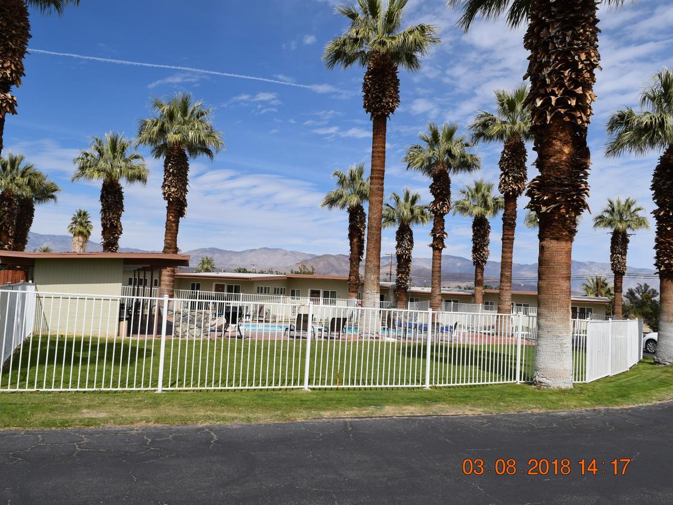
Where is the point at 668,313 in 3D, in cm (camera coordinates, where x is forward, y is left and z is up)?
(1819, -1187, -218)

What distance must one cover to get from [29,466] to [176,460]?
1463 millimetres

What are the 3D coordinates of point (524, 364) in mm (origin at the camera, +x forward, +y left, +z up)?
(12316, -4589, -2731)

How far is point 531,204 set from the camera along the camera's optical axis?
11.6 metres

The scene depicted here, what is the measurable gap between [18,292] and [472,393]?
30.1ft

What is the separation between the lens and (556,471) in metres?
5.82

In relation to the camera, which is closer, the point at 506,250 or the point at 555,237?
the point at 555,237

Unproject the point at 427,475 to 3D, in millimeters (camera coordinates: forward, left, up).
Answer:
(5462, -990, -2429)

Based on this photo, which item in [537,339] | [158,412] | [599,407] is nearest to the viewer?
[158,412]

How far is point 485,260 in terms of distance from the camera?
38.4 meters

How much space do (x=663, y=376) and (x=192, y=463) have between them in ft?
48.9

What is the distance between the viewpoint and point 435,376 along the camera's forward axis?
1204cm

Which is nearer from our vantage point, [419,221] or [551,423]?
[551,423]

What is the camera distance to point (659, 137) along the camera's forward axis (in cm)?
1821

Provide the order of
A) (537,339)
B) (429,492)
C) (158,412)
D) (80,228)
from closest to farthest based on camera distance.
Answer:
(429,492)
(158,412)
(537,339)
(80,228)

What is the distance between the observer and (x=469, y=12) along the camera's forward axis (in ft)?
47.0

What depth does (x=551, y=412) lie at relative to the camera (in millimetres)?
9203

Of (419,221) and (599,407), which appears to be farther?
(419,221)

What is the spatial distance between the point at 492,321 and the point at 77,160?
90.6ft

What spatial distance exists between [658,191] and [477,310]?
18429mm

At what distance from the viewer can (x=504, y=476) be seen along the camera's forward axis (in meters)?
5.54

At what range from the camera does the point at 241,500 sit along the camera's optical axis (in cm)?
456

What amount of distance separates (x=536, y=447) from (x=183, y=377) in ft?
23.0
